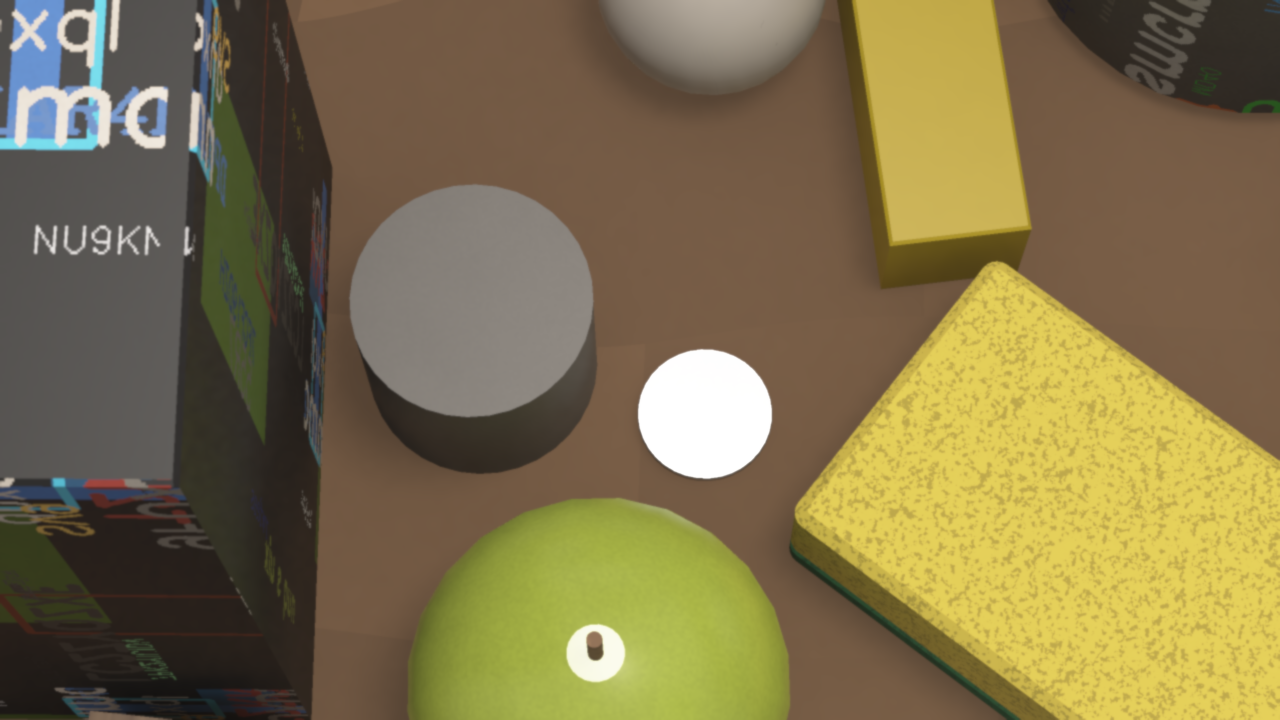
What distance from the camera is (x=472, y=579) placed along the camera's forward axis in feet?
1.662

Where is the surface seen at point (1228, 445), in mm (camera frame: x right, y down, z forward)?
(95, 14, 532)

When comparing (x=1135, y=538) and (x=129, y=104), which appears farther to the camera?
(x=1135, y=538)

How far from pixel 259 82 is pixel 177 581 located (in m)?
0.075

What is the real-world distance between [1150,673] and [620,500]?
0.290ft

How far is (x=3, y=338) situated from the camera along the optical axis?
40.1 cm

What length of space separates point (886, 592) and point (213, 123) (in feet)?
0.514

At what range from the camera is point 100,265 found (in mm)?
404

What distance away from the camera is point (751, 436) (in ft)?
1.834

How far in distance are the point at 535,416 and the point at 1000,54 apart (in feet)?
0.330

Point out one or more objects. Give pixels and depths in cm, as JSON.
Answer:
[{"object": "coin", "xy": [704, 415], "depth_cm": 56.0}]

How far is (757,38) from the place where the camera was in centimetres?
55.0

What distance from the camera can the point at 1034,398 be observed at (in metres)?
0.534

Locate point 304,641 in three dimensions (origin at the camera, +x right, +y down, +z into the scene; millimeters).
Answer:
(-55, 46, 535)

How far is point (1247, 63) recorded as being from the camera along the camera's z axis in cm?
55.0

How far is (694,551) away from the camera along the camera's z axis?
508mm

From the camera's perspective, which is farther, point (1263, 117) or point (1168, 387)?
point (1263, 117)
